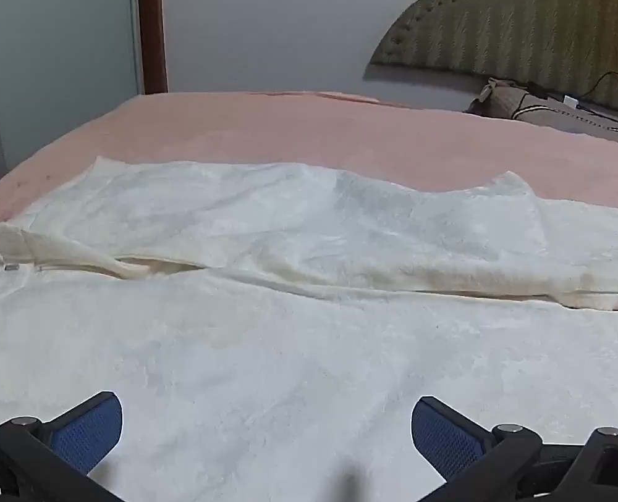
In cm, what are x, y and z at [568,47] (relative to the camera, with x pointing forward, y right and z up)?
(123.6, 85.7, 68.0)

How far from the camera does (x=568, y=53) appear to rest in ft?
4.084

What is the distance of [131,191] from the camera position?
1.254 feet

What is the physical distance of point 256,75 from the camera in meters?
1.534

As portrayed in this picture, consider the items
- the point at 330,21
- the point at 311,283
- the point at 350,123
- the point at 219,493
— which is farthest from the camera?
the point at 330,21

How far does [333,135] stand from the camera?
605 mm

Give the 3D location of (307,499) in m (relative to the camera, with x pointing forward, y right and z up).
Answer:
(0.179, 0.001, -0.107)

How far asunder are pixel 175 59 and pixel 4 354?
1.554 m

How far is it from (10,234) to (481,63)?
4.709 feet

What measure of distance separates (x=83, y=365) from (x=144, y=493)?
8.6 centimetres

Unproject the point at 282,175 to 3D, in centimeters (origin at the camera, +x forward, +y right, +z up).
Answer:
(44.1, -2.5, 7.3)

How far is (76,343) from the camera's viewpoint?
23.5 cm

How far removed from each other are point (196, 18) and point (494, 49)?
1007 mm

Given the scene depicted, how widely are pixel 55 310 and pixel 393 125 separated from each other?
54.6cm

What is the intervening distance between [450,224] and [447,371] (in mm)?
138

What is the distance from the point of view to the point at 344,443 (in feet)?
0.673

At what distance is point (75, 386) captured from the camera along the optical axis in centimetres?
21.2

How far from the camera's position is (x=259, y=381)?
0.233 m

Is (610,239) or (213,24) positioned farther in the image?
(213,24)

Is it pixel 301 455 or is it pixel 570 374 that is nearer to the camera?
pixel 301 455

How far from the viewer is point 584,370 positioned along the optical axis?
244 millimetres

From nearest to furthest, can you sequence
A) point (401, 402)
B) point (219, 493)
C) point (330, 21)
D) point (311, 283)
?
point (219, 493) < point (401, 402) < point (311, 283) < point (330, 21)

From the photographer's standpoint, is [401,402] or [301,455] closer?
[301,455]
